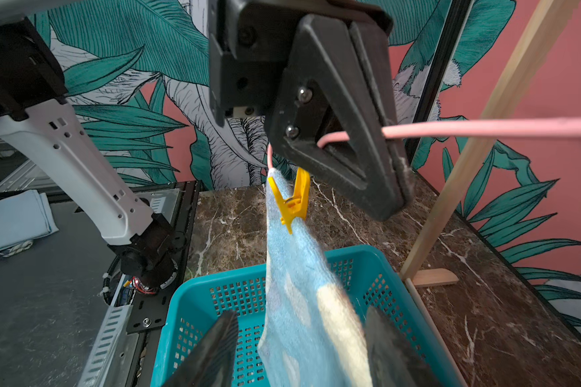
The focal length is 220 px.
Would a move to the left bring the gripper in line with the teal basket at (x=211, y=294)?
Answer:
Yep
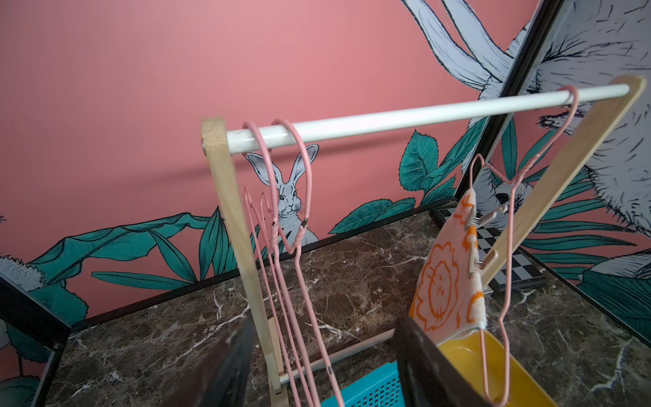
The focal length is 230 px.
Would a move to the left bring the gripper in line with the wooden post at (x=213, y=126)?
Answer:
Yep
